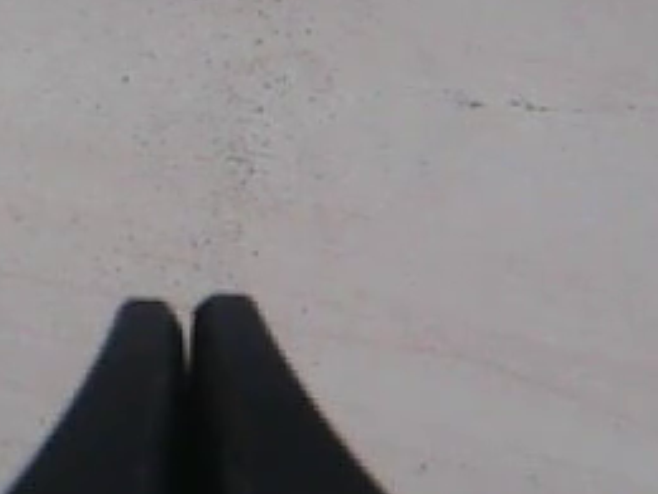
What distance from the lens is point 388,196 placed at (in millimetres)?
323

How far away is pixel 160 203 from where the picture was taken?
0.31 m

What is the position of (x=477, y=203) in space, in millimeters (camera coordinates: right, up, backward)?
(38, 11, -328)

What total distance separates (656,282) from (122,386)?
0.25 meters

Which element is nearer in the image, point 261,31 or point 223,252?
point 223,252

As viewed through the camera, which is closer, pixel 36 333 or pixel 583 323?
pixel 36 333

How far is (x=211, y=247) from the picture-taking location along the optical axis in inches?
12.12

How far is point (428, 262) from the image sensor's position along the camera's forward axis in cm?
31.8

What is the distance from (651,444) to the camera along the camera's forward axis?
0.31 metres

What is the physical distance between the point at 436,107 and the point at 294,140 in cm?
4.1

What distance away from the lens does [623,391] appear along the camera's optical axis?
31.6cm

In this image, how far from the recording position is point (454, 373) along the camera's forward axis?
30.9 centimetres

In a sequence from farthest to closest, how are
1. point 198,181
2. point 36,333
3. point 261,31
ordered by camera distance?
point 261,31 > point 198,181 > point 36,333

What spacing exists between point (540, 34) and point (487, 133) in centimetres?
3.7

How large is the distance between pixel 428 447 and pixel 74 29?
13.7 cm

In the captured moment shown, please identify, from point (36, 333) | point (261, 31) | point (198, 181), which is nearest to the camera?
point (36, 333)

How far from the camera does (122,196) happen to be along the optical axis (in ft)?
1.01

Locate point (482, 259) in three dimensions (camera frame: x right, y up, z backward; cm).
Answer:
(3.8, -0.3, -32.2)

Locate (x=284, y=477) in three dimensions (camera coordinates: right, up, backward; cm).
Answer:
(-0.3, -1.5, -8.7)

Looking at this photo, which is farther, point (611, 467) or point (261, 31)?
point (261, 31)

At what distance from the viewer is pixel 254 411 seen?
0.315 ft

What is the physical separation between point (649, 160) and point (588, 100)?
0.02m

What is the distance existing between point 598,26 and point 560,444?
0.391 ft
